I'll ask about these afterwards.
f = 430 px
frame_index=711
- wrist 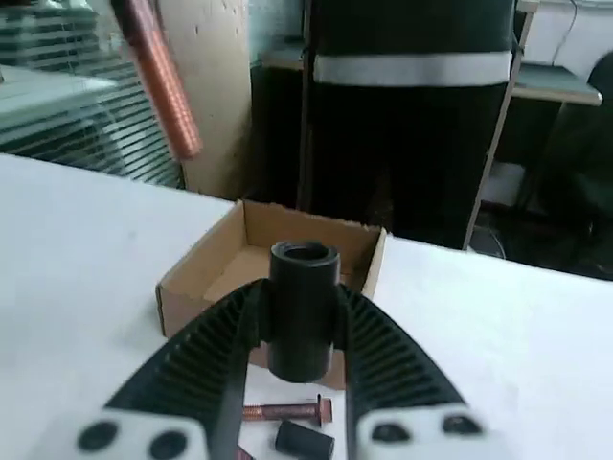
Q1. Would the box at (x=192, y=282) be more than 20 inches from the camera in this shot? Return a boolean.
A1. False

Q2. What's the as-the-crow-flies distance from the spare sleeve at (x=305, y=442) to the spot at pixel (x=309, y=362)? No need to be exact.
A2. 6 inches.

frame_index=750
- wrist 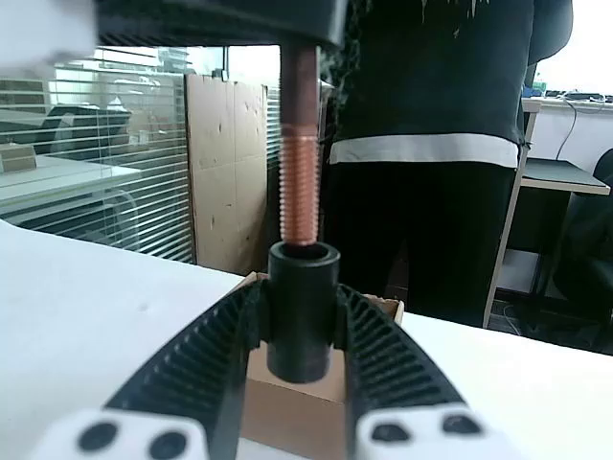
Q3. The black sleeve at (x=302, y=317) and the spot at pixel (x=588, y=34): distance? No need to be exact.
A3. 89 inches.

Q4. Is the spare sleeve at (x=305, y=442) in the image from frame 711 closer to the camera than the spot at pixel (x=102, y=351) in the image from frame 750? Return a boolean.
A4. True

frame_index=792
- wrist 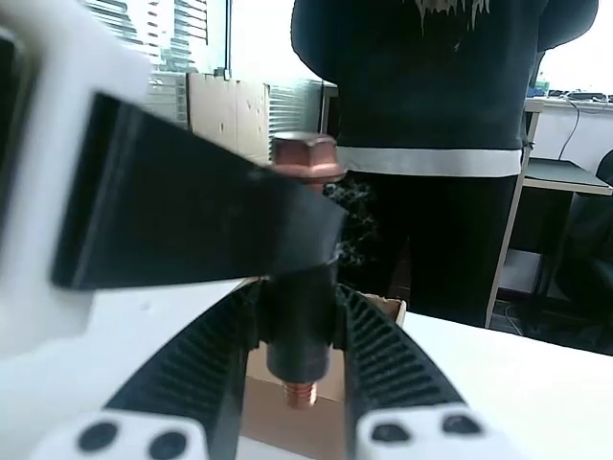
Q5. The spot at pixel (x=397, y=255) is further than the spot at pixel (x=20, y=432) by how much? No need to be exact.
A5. 31 inches.

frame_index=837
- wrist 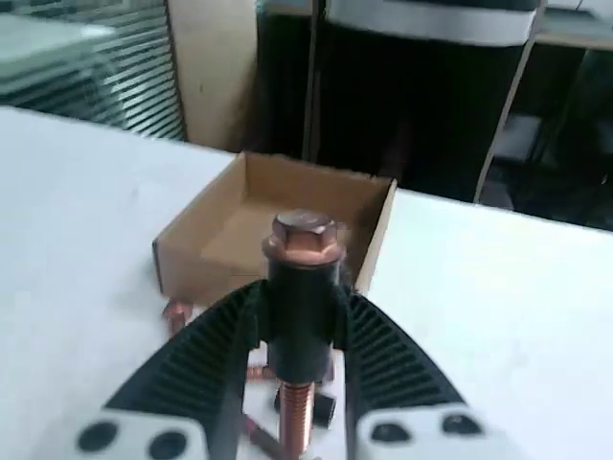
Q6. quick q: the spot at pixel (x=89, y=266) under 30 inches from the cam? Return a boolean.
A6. True

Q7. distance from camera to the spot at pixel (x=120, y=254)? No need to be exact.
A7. 15 inches.

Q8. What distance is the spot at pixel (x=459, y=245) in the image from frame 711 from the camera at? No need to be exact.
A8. 43 inches.

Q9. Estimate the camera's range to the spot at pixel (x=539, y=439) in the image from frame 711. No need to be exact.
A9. 12 inches.

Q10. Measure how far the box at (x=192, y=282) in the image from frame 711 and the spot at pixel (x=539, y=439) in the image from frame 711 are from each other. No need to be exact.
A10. 11 inches.

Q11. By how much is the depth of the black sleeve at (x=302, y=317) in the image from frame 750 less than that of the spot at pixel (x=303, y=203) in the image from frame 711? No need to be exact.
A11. 49 inches.

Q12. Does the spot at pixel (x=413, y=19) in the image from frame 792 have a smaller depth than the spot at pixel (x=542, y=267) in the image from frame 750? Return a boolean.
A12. True

